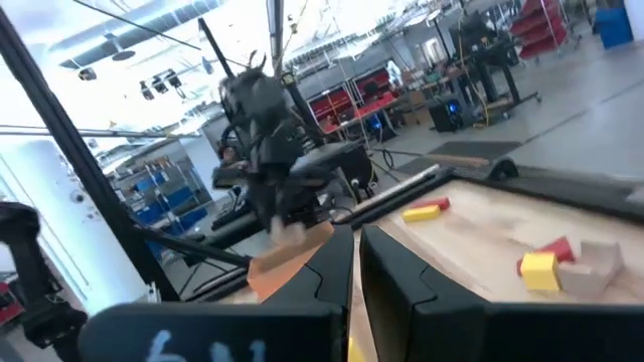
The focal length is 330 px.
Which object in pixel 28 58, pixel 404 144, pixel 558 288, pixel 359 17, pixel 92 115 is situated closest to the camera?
pixel 558 288

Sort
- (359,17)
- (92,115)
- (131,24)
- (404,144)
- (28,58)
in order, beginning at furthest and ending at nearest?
(404,144)
(359,17)
(92,115)
(131,24)
(28,58)

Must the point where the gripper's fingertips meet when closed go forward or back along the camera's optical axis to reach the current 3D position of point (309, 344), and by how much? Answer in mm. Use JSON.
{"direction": "back", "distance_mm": 73}

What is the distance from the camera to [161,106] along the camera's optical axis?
15.535 feet

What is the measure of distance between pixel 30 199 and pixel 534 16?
7.31m

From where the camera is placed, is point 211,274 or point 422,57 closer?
point 211,274

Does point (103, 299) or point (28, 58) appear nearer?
point (28, 58)

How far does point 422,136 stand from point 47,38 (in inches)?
202.06

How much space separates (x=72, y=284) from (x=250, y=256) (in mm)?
4041

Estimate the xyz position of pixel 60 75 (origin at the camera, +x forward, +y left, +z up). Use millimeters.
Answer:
(3933, 3227, 1332)

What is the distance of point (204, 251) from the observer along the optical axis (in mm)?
738

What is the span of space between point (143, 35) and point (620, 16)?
6.53 meters

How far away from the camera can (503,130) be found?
4.24m

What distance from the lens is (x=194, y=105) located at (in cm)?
485.0

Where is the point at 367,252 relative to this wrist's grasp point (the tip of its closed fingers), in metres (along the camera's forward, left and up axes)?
(-0.022, -0.001, 0.000)

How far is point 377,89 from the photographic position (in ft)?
17.20

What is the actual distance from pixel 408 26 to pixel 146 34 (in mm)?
3749

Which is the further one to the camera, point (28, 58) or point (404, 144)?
point (404, 144)

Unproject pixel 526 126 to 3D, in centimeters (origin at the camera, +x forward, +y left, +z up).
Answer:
(396.2, -247.1, 72.0)

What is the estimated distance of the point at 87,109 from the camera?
4.40 m

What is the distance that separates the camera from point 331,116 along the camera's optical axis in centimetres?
517.6

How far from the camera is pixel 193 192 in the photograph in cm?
501.4

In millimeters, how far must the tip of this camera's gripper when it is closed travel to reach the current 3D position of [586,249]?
366

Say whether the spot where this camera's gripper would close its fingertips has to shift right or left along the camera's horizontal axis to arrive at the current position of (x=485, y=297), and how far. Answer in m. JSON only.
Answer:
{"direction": "right", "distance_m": 0.179}

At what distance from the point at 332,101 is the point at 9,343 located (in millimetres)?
4444

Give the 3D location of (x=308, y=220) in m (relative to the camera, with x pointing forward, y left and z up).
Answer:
(0.744, 0.038, -0.082)

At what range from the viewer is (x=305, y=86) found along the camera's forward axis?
501.4 cm
